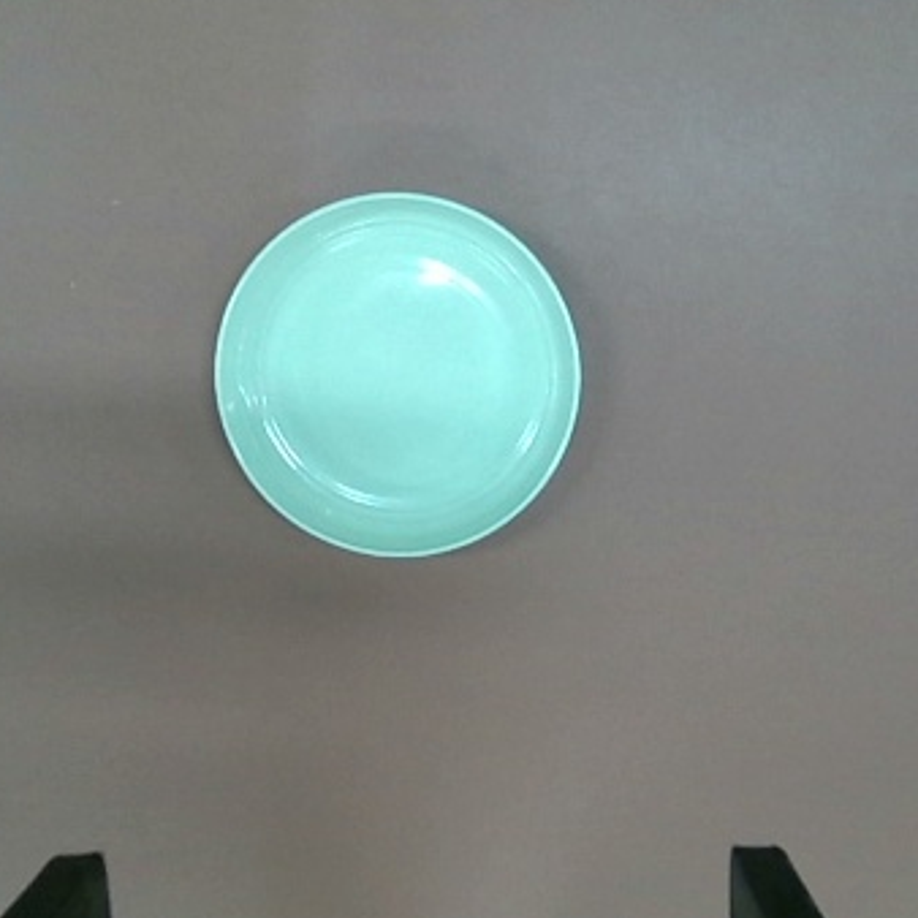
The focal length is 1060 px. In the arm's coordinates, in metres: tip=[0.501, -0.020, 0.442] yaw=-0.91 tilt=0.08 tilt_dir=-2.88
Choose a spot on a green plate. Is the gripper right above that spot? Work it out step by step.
Green plate: at (395, 338)
Where the gripper would land: (488, 441)
Error right in the image ≈ -0.052 m
Error up in the image ≈ 0.059 m
Image right, in the arm's axes = (cos(yaw), sin(yaw)) = (cos(-0.91), sin(-0.91)) = (0.614, -0.790)
Image up, in the arm's axes = (-sin(yaw), cos(yaw)) = (0.790, 0.614)
Move = error right · image right + error up · image up = -0.052 · (0.614, -0.790) + 0.059 · (0.790, 0.614) = (0.015, 0.077) m
New position = tip + move = (0.501, -0.020) + (0.015, 0.077) = (0.516, 0.057) m
Distance to move = √(0.015² + 0.077²) = 0.078 m
Lined up (within 0.02 m)? 0.078 ≥ 0.02, so no
